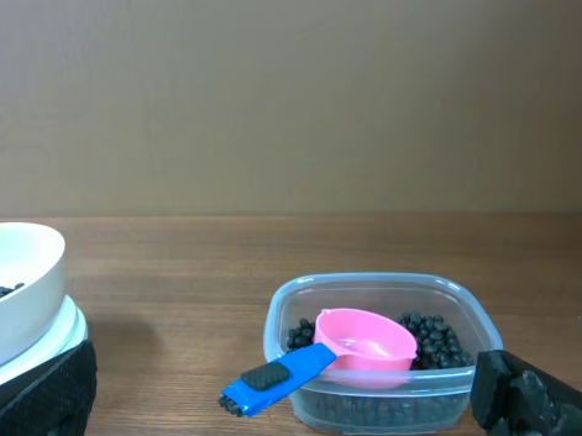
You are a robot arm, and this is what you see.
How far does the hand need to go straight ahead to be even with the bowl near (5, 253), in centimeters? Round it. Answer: Roughly 27 centimeters.
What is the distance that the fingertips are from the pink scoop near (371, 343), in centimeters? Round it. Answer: roughly 24 centimeters
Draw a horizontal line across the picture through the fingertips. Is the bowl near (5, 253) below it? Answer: No.
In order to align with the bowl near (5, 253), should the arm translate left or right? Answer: Should be left.
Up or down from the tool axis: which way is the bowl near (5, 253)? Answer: The gripper should go down.
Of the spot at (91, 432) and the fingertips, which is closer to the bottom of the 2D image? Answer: The spot at (91, 432) is closer to the bottom edge than the fingertips.
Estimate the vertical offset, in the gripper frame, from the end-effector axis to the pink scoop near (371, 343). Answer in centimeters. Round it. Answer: Move 15 centimeters down.
